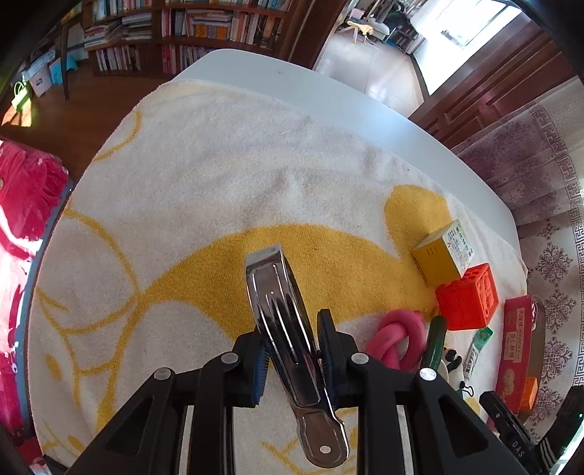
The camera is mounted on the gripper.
Tell me the distance from the camera to the shiny chrome metal clip seen at (288, 329). (in m)
Answer:
0.090 m
From where this photo was taken, how far away is point (110, 341)? (in m)
Answer:
0.109 m
How far away does the pale table seen at (277, 76) sit from the point where this was shot? (in m)
Answer:
0.238 m
What is the depth value of point (143, 215)? (in m)
Answer:
0.139 m
How far away from the viewer does point (210, 98) sit? (in m)
Answer:
0.185 m
Is point (387, 296) or is point (326, 134) the farther one from the camera?
Answer:
point (326, 134)
